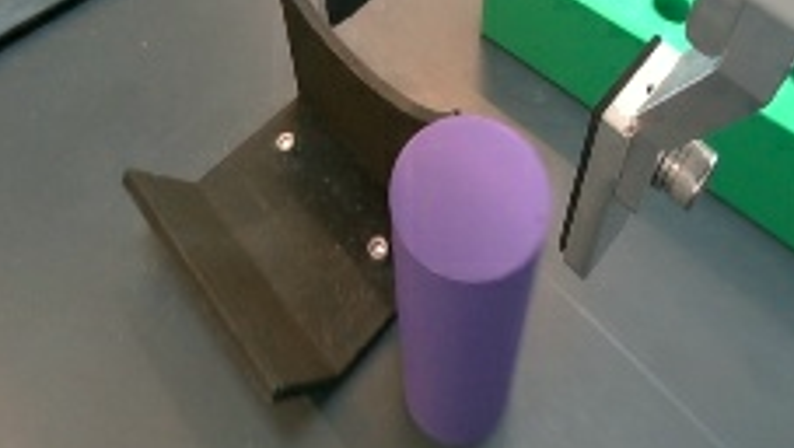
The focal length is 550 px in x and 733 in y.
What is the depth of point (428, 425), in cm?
22.8
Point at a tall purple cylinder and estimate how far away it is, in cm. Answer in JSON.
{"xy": [470, 197], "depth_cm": 16.8}
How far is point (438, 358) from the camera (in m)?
0.186
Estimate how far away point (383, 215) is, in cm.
28.1
